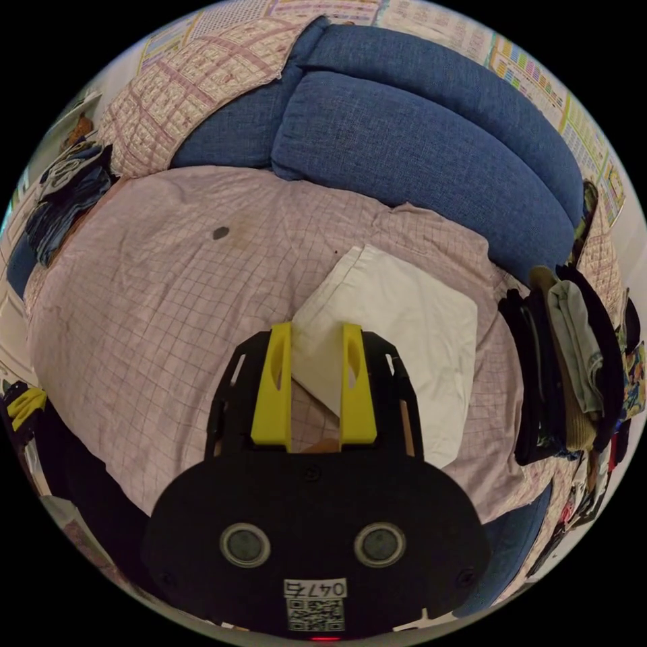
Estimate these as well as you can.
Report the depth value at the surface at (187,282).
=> 27.5cm
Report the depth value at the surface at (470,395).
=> 27.9cm
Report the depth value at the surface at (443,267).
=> 43.4cm
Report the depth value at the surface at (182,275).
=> 27.9cm
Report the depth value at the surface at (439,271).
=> 42.0cm
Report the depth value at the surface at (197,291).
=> 27.2cm
